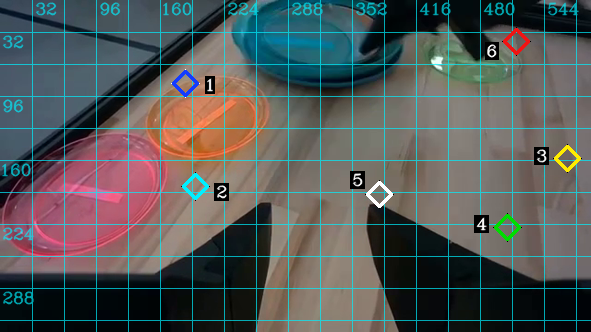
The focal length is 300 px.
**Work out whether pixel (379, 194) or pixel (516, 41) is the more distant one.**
Pixel (516, 41).

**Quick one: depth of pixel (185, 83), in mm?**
452 mm.

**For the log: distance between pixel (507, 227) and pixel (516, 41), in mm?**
422 mm.

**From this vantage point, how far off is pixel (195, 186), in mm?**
331 mm.

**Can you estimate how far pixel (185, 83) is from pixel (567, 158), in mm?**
521 mm.

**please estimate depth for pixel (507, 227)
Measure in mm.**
302 mm.

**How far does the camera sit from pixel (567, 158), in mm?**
362 mm.

